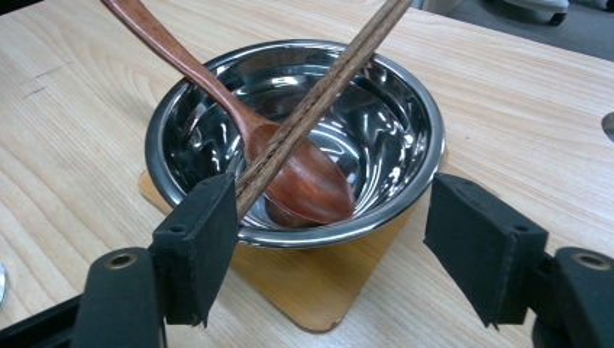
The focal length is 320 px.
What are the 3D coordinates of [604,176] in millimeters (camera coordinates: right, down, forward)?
(174, 1, 183)

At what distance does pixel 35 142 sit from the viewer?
21.2cm

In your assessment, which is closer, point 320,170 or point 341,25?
point 320,170

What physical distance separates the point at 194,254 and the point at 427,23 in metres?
0.32

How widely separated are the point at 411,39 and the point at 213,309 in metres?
0.27

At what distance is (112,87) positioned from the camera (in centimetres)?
24.9

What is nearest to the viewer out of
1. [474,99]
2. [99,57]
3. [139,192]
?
[139,192]

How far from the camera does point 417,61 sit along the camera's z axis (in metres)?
0.26

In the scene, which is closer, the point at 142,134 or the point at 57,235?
the point at 57,235

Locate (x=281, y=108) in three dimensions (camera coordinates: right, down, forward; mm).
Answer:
(-15, -40, 194)

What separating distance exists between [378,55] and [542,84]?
0.15 m

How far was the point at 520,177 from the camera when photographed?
183mm

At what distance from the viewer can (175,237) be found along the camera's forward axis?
6.4 cm

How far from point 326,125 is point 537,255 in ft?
0.45

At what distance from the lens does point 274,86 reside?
0.630 ft

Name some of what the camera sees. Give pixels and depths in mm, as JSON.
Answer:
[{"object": "steel bowl", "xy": [394, 123], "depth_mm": 162}, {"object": "wooden coaster", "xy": [304, 289], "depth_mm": 142}, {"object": "brown wooden spoon", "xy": [307, 186], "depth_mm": 151}]

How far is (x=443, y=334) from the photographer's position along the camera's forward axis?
0.13 meters

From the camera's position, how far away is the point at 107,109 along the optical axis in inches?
9.12
